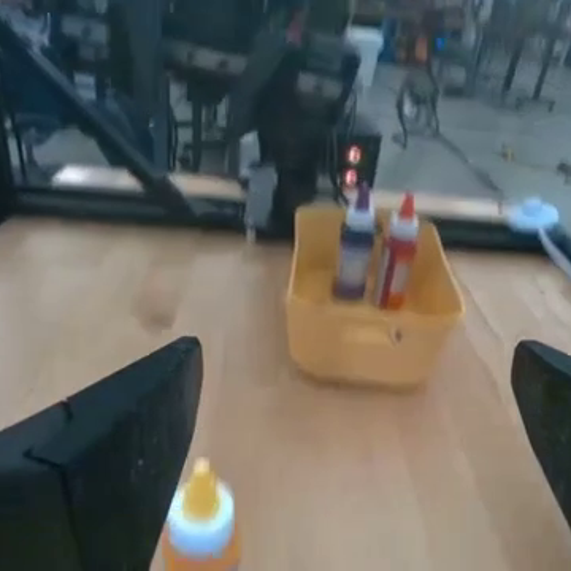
[request] With a depth crop keeping only points farther than some threshold, which of the yellow-orange dropper bottle at 199,538 or the purple bottle at 357,227 could be kept while the other is removed?
[reply] the purple bottle
[request] If the camera may only move in a straight line, which of the yellow-orange dropper bottle at 199,538 or the purple bottle at 357,227 is the shorter trip to bump?
[reply] the yellow-orange dropper bottle
[request] Which sideways error, left or right from the camera's view, does the gripper have when the yellow-orange dropper bottle at 199,538 is the reference?
[reply] right
